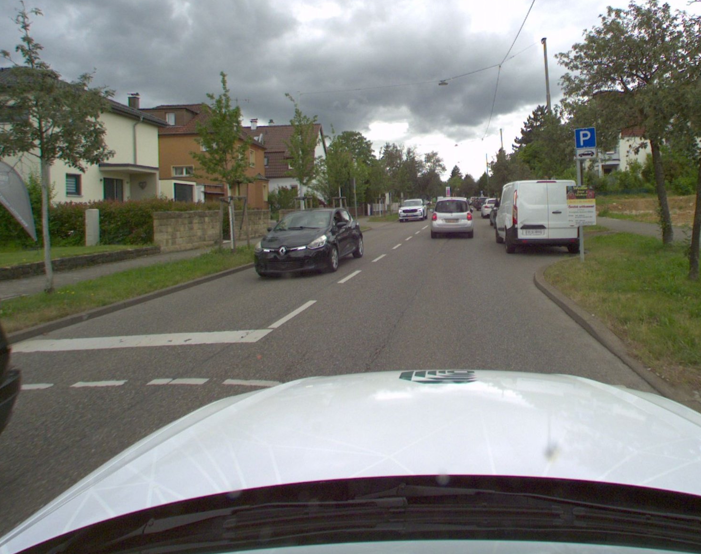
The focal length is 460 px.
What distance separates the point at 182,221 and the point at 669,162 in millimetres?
41125

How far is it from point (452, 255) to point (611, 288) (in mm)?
5937

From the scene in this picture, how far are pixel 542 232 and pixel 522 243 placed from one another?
60cm

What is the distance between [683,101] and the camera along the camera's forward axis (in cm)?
536

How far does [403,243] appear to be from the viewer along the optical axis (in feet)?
53.9

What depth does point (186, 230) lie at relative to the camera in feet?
57.7

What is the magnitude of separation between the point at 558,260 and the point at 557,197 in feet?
7.30

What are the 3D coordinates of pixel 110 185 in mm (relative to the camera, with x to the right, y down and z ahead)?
(-12188, -4838, 25977)

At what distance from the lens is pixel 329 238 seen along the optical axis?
10455 mm

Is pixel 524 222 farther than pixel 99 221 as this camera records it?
No

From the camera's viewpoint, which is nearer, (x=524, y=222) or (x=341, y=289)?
(x=341, y=289)

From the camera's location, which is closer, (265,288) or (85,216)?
(265,288)

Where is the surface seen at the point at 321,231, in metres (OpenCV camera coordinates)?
(-0.61, -1.02, 10.55)

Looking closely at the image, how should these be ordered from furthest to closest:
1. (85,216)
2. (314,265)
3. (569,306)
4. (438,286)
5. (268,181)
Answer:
(268,181), (85,216), (314,265), (438,286), (569,306)

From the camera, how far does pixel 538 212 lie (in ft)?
36.4

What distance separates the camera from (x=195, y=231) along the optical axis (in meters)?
18.2

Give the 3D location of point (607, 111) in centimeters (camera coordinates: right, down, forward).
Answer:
(573, -357, 907)

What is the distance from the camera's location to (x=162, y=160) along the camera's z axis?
117 ft

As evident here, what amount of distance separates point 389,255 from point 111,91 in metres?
7.33

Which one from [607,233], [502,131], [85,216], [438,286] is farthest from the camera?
[502,131]

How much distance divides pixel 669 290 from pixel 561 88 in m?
7.16

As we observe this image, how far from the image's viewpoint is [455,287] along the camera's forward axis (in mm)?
7934

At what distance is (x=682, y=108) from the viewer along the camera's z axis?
5737 mm
